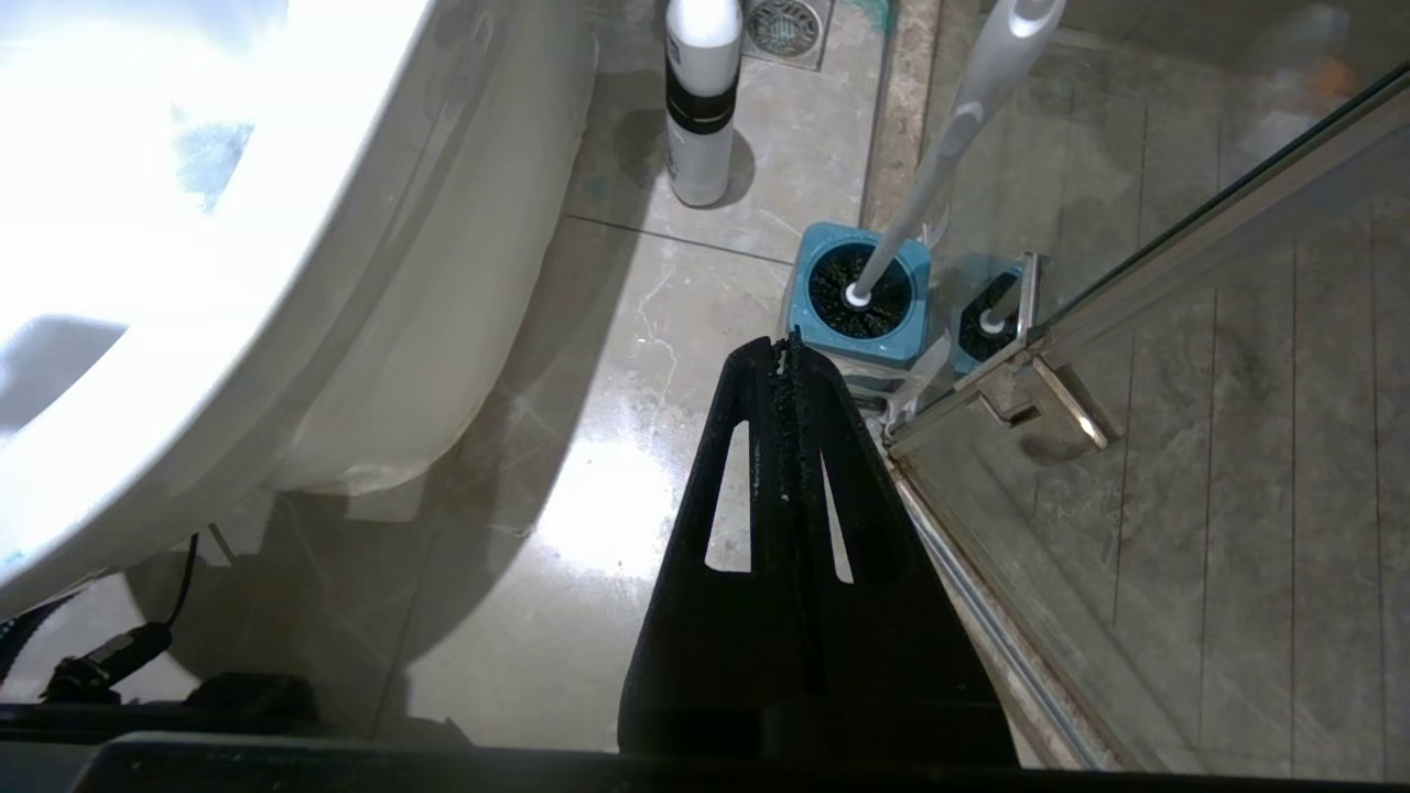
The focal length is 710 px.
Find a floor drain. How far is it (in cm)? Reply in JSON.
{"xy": [795, 45], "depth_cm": 75.8}
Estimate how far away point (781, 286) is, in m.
0.70
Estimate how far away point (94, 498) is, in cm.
24.8
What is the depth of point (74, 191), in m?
0.43
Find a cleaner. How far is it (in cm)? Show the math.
Location: (702, 97)
Endpoints: (666, 102), (735, 102)
Span in pixels = 735 − 666 = 69 px
True span ≈ 5.5 cm
Distance = focal length × true span ÷ span in pixels = 710 × 5.5 ÷ 69 = 56.6 cm
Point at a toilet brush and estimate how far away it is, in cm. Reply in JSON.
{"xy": [859, 293], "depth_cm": 52.2}
